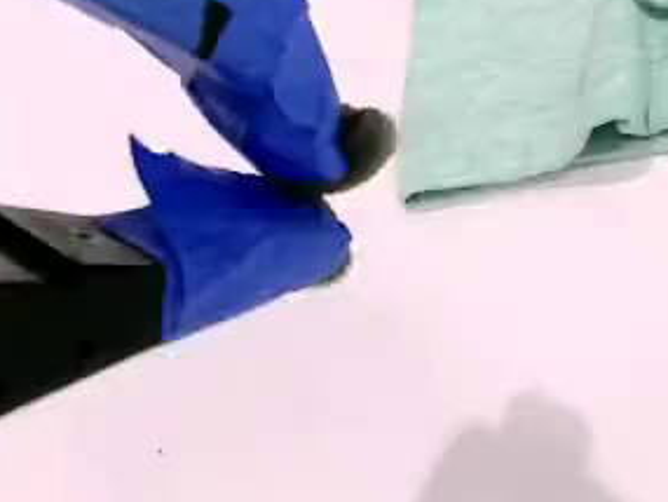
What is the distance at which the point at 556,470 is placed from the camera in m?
0.166

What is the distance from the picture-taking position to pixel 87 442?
236 mm

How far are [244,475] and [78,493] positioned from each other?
0.047m

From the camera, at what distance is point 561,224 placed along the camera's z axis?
0.181 meters

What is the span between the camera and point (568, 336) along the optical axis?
173 millimetres

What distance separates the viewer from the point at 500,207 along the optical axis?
19.1cm

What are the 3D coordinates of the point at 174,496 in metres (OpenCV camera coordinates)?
(-0.033, 0.057, 0.218)

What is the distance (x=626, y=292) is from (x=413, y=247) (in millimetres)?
48

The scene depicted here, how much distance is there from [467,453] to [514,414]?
12 mm

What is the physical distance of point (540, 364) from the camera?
6.89 inches

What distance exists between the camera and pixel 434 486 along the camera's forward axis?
0.180 metres

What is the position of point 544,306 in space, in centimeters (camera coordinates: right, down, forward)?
(3.8, 1.1, 17.8)

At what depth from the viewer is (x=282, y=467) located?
0.203 meters

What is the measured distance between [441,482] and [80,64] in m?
0.157

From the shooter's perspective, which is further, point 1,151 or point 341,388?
point 1,151
